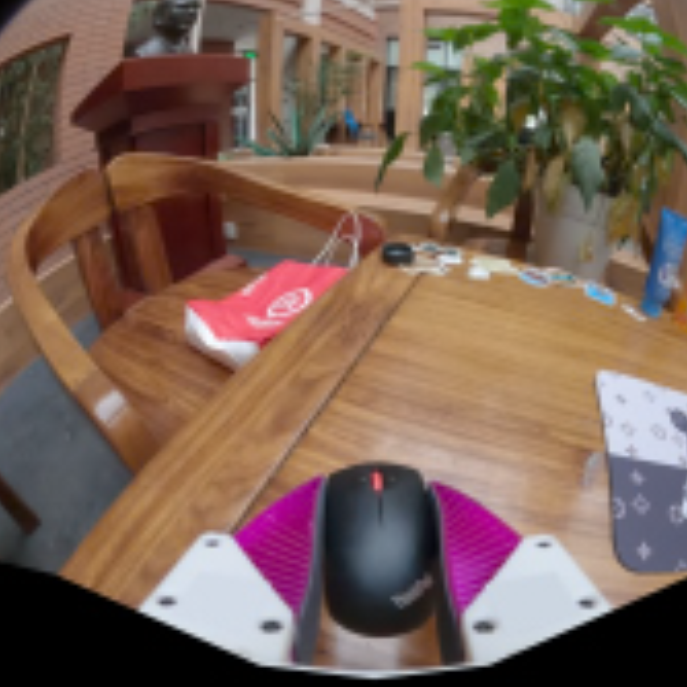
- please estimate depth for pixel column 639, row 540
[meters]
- 0.141m.
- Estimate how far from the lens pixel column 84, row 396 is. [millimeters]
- 276mm.
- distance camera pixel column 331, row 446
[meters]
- 0.230m.
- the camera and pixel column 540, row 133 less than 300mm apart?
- No.
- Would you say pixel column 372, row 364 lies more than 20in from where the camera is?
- No.
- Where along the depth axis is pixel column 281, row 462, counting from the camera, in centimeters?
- 21.9cm.
